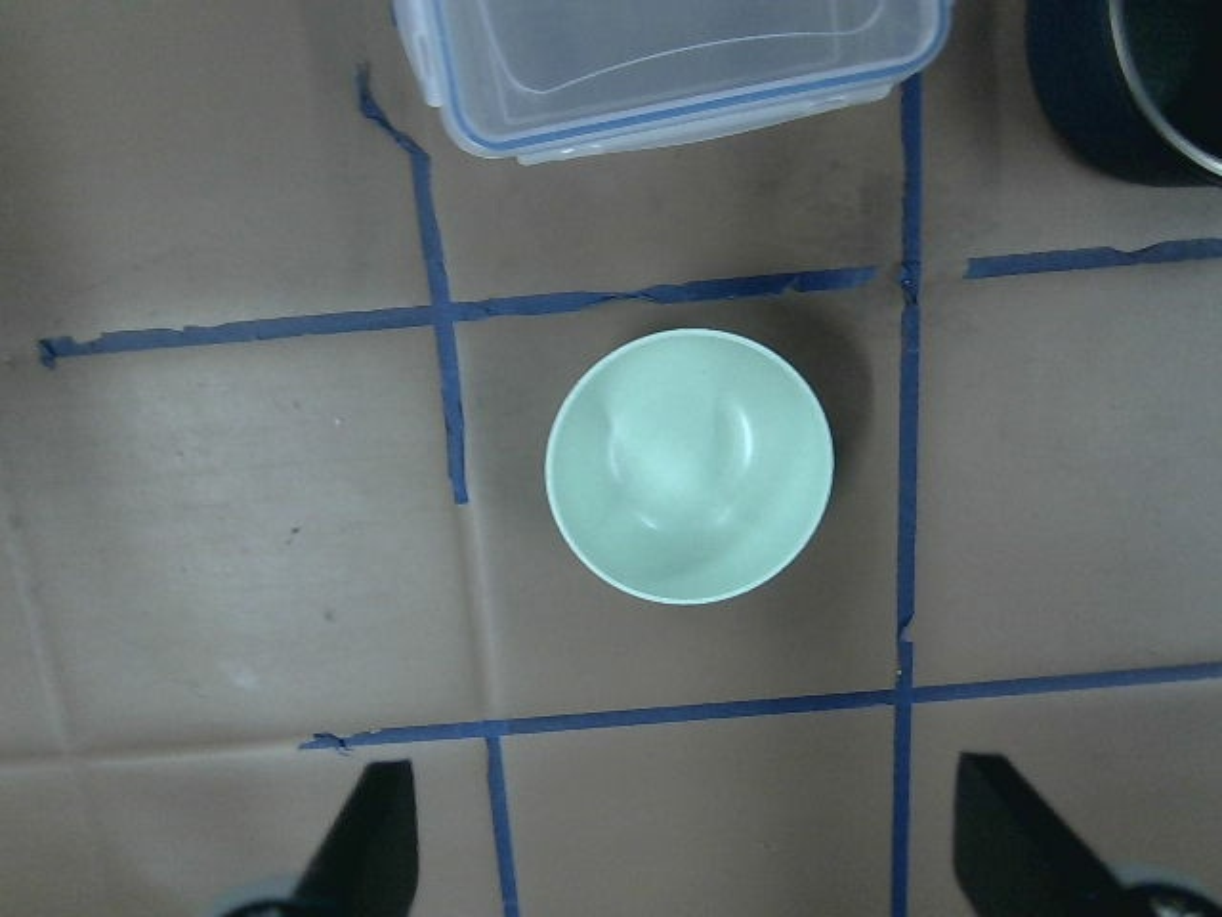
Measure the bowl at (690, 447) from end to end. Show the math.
True size ≈ 13.8 cm
Endpoints: (545, 466), (831, 466)
Size in pixels = 831 - 545 = 286 px
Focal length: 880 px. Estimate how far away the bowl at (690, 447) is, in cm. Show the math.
Depth = focal length × true size / size in pixels = 880 × 13.8 / 286 = 42.5 cm
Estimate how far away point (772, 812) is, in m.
0.511
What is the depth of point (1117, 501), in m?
0.452
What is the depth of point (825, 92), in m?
0.366
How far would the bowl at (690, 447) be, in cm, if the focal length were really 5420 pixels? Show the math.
Depth = focal length × true size / size in pixels = 5420 × 13.8 / 286 = 261.5 cm
